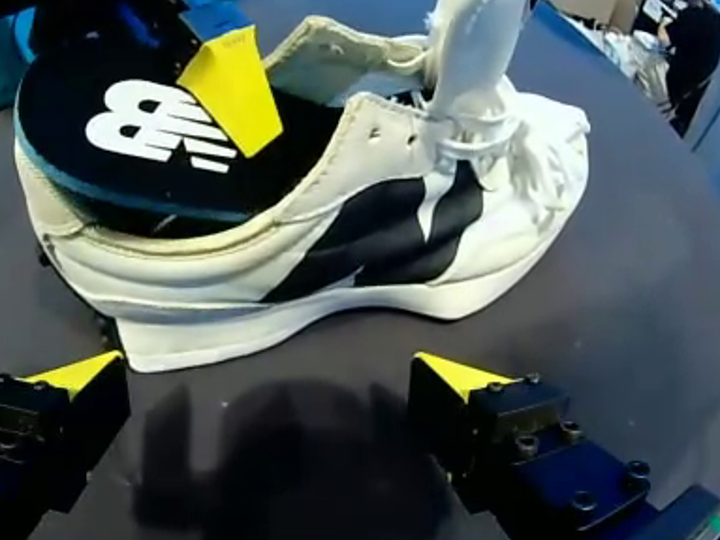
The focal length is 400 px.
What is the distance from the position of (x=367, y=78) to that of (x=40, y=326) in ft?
0.686

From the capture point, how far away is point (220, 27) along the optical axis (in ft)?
0.320

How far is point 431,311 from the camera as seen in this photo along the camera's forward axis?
18.8cm

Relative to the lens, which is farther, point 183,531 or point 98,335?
point 98,335

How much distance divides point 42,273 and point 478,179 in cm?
23.8

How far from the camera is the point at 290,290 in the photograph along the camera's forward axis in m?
0.140

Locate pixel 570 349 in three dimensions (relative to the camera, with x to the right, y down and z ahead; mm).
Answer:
(121, 48, 201)

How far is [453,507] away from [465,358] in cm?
7.4

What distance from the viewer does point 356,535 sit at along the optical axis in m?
0.147

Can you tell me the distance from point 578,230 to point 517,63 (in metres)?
0.196

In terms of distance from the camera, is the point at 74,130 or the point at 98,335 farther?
the point at 98,335

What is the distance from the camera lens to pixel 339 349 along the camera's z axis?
18.8 centimetres

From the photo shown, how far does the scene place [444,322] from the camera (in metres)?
0.201

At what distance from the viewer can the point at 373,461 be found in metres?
0.165

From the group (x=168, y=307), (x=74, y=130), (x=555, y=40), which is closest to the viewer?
(x=74, y=130)

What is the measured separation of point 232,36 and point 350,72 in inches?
2.12

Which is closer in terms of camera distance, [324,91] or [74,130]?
[74,130]

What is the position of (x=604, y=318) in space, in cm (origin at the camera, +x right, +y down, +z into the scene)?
(15.3, 3.5, 21.2)

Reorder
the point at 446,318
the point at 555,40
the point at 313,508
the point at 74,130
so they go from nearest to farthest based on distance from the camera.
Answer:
the point at 74,130
the point at 313,508
the point at 446,318
the point at 555,40

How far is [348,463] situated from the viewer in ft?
0.534

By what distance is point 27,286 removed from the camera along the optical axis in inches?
6.81

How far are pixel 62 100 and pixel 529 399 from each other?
14.0 cm

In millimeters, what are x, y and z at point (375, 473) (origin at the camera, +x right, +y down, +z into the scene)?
(11, 91, 162)
